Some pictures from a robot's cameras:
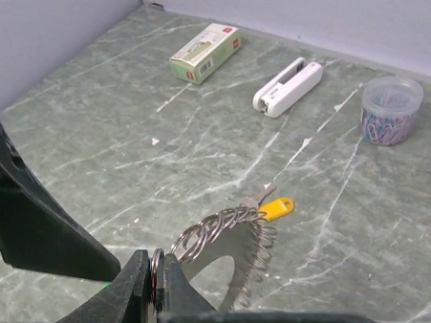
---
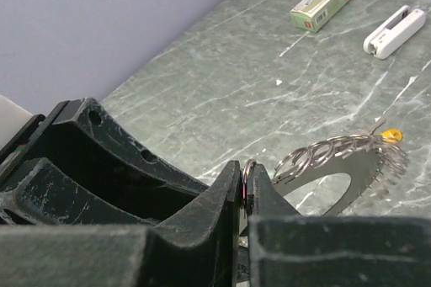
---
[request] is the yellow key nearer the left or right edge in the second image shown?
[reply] Right
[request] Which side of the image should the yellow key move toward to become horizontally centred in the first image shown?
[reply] Left
